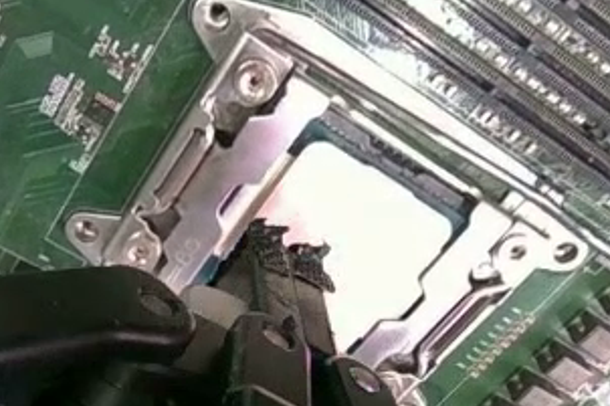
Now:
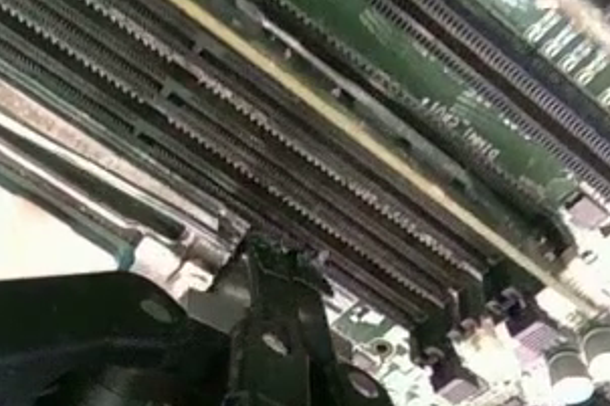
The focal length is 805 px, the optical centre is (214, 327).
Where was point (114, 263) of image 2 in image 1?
[447, 230]
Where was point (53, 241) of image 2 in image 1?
[392, 211]
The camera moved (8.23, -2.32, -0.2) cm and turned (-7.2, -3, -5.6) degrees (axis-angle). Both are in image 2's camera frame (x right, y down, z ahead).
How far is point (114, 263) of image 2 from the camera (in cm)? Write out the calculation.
Match in image 1: (447, 230)
Lens distortion: small
With the camera's turn undone = (447, 230) rotated by (7.2, 3, 5.6) degrees = (513, 149)
Parallax in x = 513 - 114 = 399 px
Pixels from centre = 513 - 214 = 299 px
Depth = (focal length * move right - pixels from centre * move ahead) / parallax = (805 * 8.23 - 299 * (-0.2)) / 399 = (6625.15 - (-59.8)) / 399 = 6684.95 / 399 = 16.8 cm
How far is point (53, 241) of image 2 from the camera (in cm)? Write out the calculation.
Match in image 1: (392, 211)
Lens distortion: small
With the camera's turn undone = (392, 211) rotated by (7.2, 3, 5.6) degrees = (458, 124)
Parallax in x = 458 - 53 = 405 px
Pixels from centre = 458 - 214 = 244 px
Depth = (focal length * move right - pixels from centre * move ahead) / parallax = (805 * 8.23 - 244 * (-0.2)) / 405 = (6625.15 - (-48.8)) / 405 = 6673.95 / 405 = 16.5 cm
